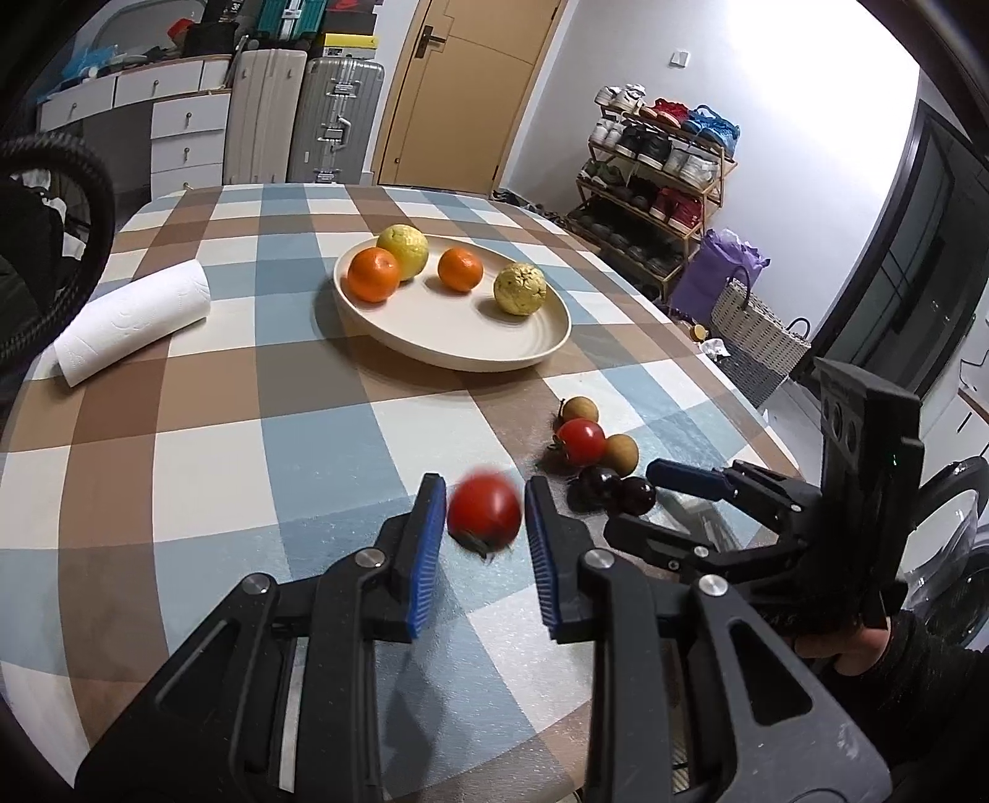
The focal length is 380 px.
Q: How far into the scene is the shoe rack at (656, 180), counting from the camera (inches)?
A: Looks like 68.4 inches.
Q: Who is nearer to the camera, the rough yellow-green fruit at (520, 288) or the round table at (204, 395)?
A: The closer one is the round table.
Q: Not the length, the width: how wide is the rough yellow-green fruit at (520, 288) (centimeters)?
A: Looks like 5.6 centimeters.
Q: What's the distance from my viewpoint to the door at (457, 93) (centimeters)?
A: It's 213.4 centimeters away.
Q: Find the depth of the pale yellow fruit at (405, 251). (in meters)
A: Estimated at 0.355 meters.
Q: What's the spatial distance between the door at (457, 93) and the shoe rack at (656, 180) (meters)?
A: About 1.558 meters, straight-line.
